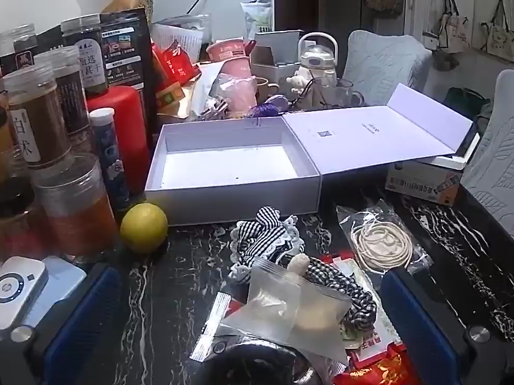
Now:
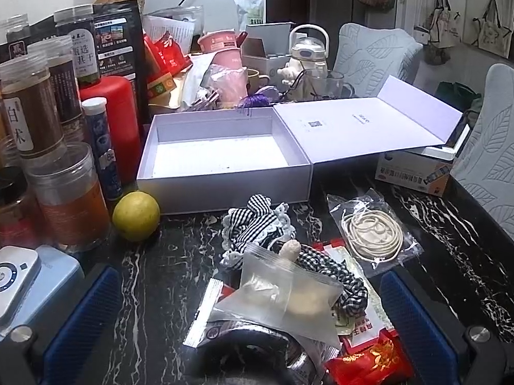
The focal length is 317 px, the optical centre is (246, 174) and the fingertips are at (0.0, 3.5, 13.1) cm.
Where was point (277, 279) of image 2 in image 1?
[284, 294]
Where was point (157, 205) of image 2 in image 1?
[165, 216]
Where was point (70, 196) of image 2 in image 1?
[78, 207]
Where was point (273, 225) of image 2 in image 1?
[282, 238]
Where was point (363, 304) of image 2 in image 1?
[372, 319]
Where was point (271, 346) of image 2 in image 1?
[278, 361]
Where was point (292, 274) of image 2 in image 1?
[300, 289]
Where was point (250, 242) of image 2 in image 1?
[258, 255]
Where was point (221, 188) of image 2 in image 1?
[230, 199]
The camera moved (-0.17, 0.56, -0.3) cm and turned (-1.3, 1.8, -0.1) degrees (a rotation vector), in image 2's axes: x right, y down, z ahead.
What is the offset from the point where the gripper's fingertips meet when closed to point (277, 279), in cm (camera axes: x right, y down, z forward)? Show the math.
In image 1: (284, 294)
Lens distortion: small
Corrected for the turn = (284, 294) rotated by (1.3, -1.8, 0.1) degrees = (273, 286)
Parallax in y = 286 - 279 = 7 px, too small to triangulate
Depth ≈ 23.7 cm
Right of the camera ≈ 2.4 cm
Down from the camera ≈ 8.2 cm
From the fingertips = (right, down, depth) - fingertips = (2.4, 8.2, 23.7) - (0.0, 3.5, 13.1) = (2.4, 4.7, 10.6) cm
Would the fingertips close on that exact spot? no
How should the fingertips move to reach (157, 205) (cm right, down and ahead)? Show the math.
In image 1: (165, 216)
Lens distortion: small
Corrected for the turn = (165, 216) rotated by (1.3, -1.8, 0.1) degrees = (154, 209)
Parallax in y = 209 - 205 = 4 px, too small to triangulate
Depth ≈ 36.5 cm
Right of the camera ≈ -10.6 cm
Down from the camera ≈ 3.7 cm
From the fingertips = (right, down, depth) - fingertips = (-10.6, 3.7, 36.5) - (0.0, 3.5, 13.1) = (-10.6, 0.2, 23.4) cm
Would the fingertips close on that exact spot? no
